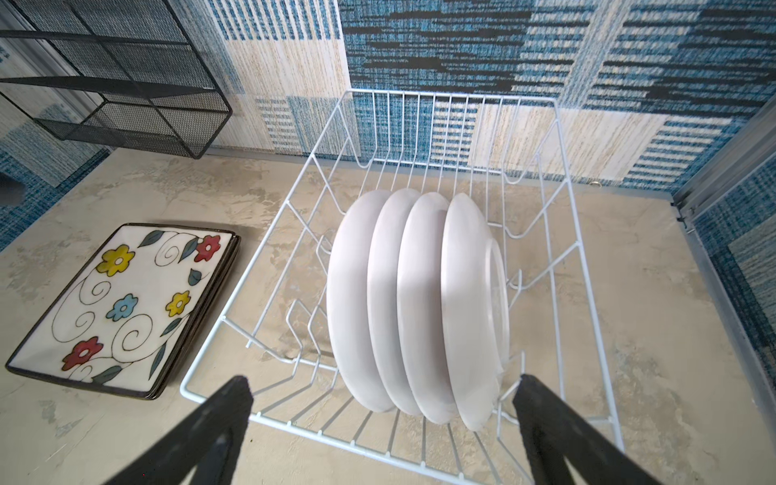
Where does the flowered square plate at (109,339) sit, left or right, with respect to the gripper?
Left
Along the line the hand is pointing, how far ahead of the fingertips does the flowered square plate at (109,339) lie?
Roughly 193 millimetres
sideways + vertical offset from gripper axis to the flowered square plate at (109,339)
Left: 353 millimetres and down: 174 millimetres
